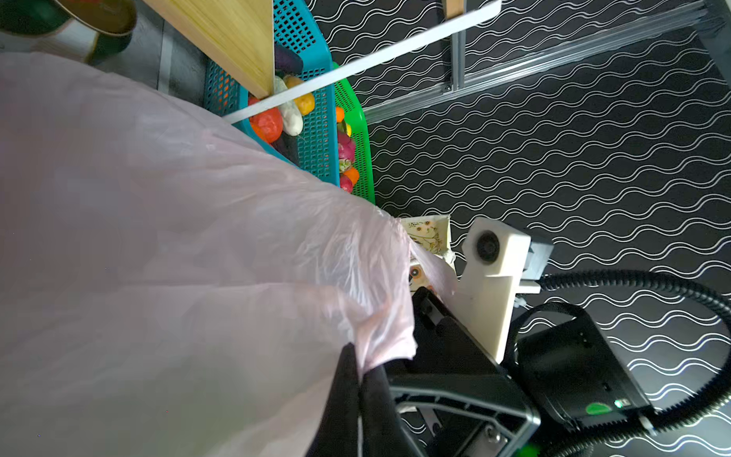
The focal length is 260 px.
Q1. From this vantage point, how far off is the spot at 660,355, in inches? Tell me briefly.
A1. Along the camera's viewing axis, the spot at 660,355 is 21.7in out.

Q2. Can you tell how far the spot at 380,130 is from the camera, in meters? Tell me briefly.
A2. In this image, the depth of the spot at 380,130 is roughly 0.850m.

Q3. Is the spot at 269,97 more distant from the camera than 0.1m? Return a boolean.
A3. true

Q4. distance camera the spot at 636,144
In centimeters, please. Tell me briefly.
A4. From the viewpoint of this photo, the spot at 636,144 is 61.0cm away.

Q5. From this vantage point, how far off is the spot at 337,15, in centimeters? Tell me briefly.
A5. Along the camera's viewing axis, the spot at 337,15 is 53.0cm out.

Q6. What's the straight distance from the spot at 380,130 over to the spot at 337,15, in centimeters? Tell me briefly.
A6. Going straight from the spot at 380,130 to the spot at 337,15 covers 35.7cm.

